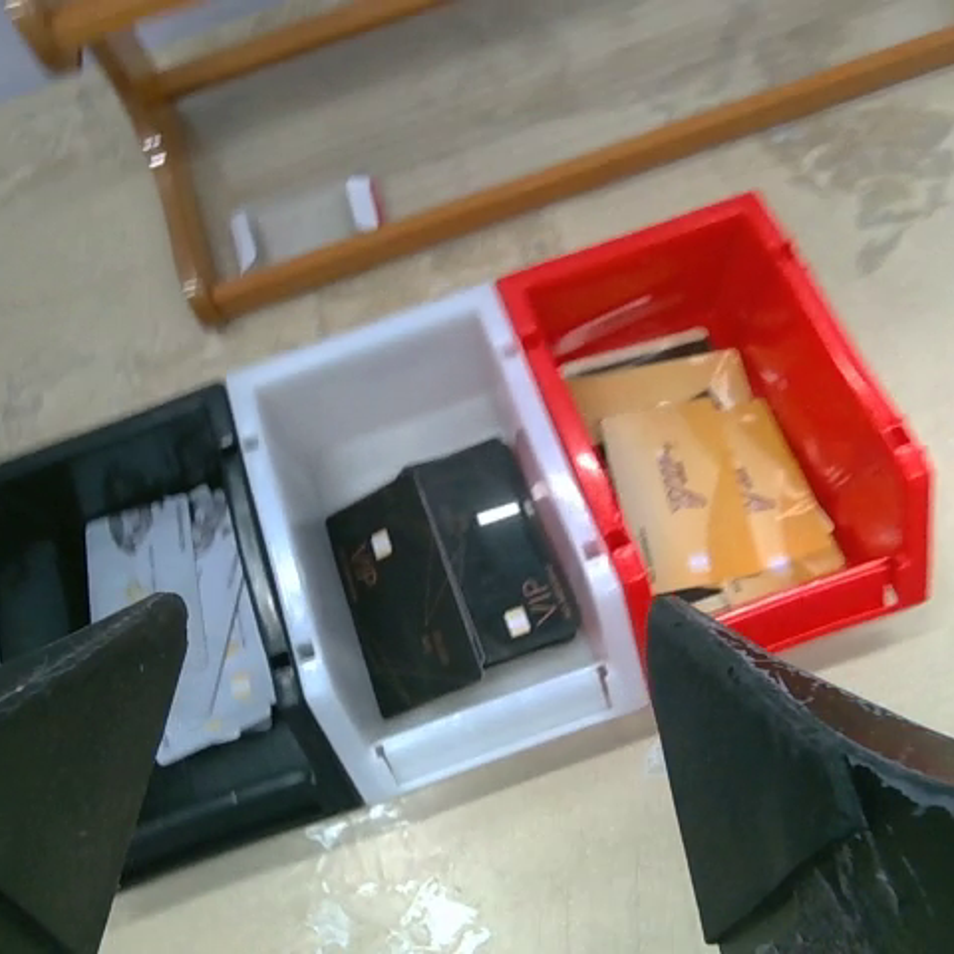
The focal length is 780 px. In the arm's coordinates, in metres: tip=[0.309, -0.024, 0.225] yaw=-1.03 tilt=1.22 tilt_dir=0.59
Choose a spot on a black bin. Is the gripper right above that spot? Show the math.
Black bin: at (275, 780)
Going straight down, the gripper lands at: (497, 708)
Error right in the picture ≈ -0.088 m
Error up in the picture ≈ -0.026 m
Picture right, in the arm's axes = (cos(yaw), sin(yaw)) = (cos(-1.03), sin(-1.03)) = (0.515, -0.857)
Picture up, in the arm's axes = (-sin(yaw), cos(yaw)) = (0.857, 0.515)
Move = error right × picture right + error up × picture up = -0.088 × (0.515, -0.857) + (-0.026) × (0.857, 0.515) = (-0.068, 0.062) m
Target = tip + move = (0.309, -0.024) + (-0.068, 0.062) = (0.241, 0.038) m
Distance to move = √((-0.068)² + 0.062²) = 0.092 m
Lined up (within 0.02 m)? 0.092 ≥ 0.02, so no
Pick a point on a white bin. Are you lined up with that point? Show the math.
White bin: at (406, 388)
Going straight down, the gripper lands at: (497, 708)
Error right in the picture ≈ -0.040 m
Error up in the picture ≈ 0.148 m
Picture right, in the arm's axes = (cos(yaw), sin(yaw)) = (cos(-1.03), sin(-1.03)) = (0.515, -0.857)
Picture up, in the arm's axes = (-sin(yaw), cos(yaw)) = (0.857, 0.515)
Move = error right × picture right + error up × picture up = -0.040 × (0.515, -0.857) + 0.148 × (0.857, 0.515) = (0.106, 0.110) m
Target = tip + move = (0.309, -0.024) + (0.106, 0.110) = (0.415, 0.086) m
Distance to move = √(0.106² + 0.110²) = 0.153 m
Lined up (within 0.02 m)? 0.153 ≥ 0.02, so no
